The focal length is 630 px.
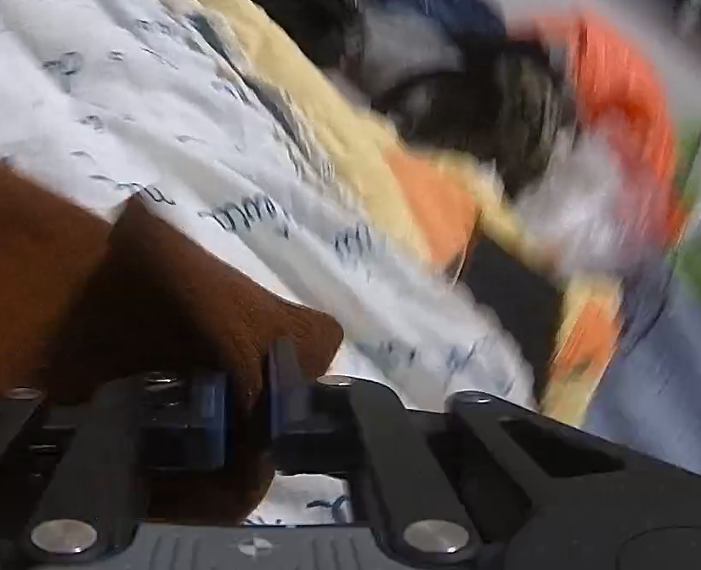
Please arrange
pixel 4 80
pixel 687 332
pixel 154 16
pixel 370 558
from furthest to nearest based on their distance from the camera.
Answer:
1. pixel 687 332
2. pixel 154 16
3. pixel 4 80
4. pixel 370 558

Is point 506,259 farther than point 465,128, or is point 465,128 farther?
point 465,128

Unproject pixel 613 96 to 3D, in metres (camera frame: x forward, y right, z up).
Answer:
(0.693, 0.323, 0.213)

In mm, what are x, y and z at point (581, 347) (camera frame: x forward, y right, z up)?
(366, 141, -40)

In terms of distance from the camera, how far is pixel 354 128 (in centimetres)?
35.0

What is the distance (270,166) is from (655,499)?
0.723 feet

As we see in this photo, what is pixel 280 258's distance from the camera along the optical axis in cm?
22.1

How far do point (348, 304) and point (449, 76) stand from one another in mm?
460

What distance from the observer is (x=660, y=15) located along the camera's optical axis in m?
1.78

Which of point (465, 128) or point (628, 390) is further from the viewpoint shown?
point (465, 128)

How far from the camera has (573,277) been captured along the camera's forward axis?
43.9 centimetres

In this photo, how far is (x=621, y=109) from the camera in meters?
0.69

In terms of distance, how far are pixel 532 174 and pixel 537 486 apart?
53.9 cm

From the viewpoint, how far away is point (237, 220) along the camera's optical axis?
225 mm

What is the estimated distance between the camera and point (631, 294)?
1.621ft

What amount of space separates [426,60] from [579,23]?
0.26m

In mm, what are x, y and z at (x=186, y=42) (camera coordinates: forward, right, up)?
(336, -93, 138)

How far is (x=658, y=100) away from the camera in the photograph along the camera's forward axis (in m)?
0.72

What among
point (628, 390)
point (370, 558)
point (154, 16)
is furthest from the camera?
point (628, 390)

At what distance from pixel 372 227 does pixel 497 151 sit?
35.1 cm

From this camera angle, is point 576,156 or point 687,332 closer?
point 687,332

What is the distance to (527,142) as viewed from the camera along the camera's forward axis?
0.57m

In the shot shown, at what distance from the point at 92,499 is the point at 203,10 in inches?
14.77
